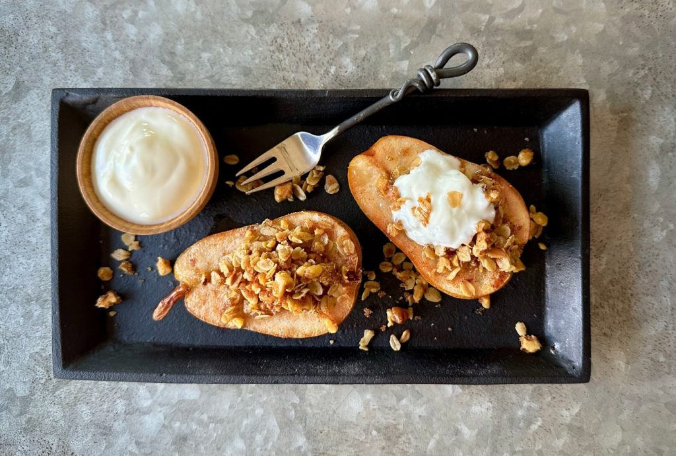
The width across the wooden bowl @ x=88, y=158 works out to 2.8 inches.
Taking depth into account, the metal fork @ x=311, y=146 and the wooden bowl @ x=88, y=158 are 4.6 inches apart.
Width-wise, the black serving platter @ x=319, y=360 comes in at 6.4 inches.
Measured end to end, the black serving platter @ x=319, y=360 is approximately 11.9 inches.
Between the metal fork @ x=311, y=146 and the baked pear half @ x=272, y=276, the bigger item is the metal fork.
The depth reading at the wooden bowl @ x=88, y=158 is 10.5 inches.
